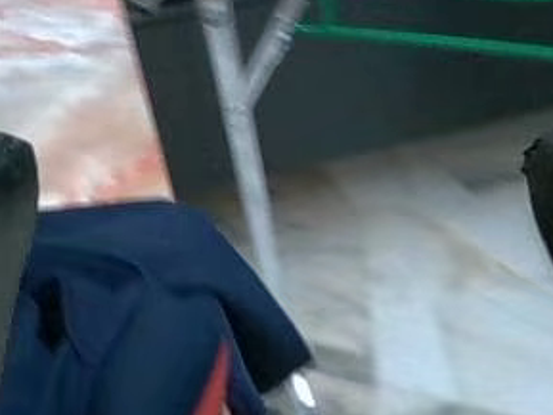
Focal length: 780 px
Query: From the camera's point of view, which is nearer: the spot at (268, 316) or the spot at (238, 115)? Answer in a sentence.
Result: Of the spot at (268, 316) and the spot at (238, 115), the lower depth value goes to the spot at (268, 316).
Query: the depth at the spot at (115, 144)? A rough figure will do. Answer in a sentence.
Result: The picture puts the spot at (115, 144) at a depth of 45 cm.
Query: Please report the distance between the lens and the spot at (71, 115). A rough figure will do. Answer in a sentence.
Result: Looking through the camera, the spot at (71, 115) is about 49 cm away.
Query: depth of the spot at (39, 64)
A rough figure will do. Answer in a sentence.
Result: Relative to the camera, the spot at (39, 64) sits at a depth of 58 cm.
Query: What's the distance from my viewpoint to the spot at (215, 303)? A rough figure will do. Answer in a sentence.
Result: From where the picture was taken, the spot at (215, 303) is about 29 cm away.
Query: What's the camera's distance to the spot at (108, 205)? A rough figure will do. Answer in a sentence.
Result: Measured from the camera, the spot at (108, 205) is 37 cm away.
